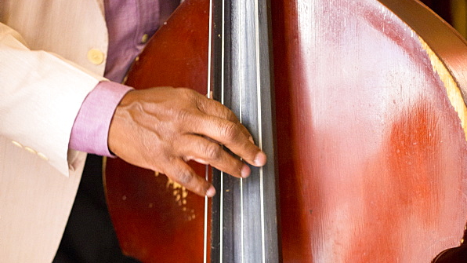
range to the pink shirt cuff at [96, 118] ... 1.20 metres.
